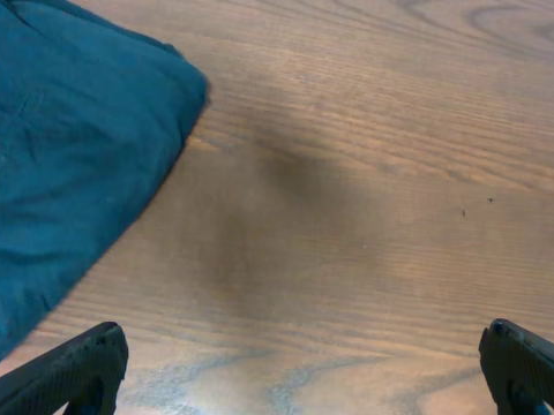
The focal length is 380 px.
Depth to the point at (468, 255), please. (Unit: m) 0.362 m from the camera.
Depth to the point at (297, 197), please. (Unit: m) 0.365 m from the camera.
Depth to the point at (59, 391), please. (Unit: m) 0.073 m from the camera.
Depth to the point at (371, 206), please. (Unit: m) 0.369 m from the camera.
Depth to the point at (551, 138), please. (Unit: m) 0.422 m from the camera.
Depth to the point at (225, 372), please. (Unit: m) 0.307 m from the camera.
